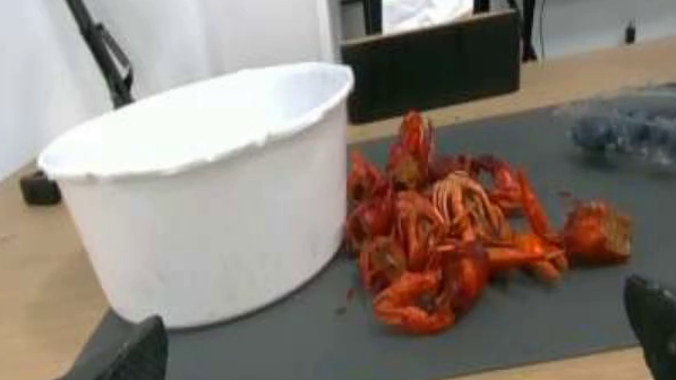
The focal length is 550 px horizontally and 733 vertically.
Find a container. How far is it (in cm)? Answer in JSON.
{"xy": [205, 197], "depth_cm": 32.1}
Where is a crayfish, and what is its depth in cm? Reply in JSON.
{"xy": [401, 234], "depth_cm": 37.6}
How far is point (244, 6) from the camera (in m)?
0.78
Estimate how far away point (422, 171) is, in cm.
46.6
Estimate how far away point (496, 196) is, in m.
0.41
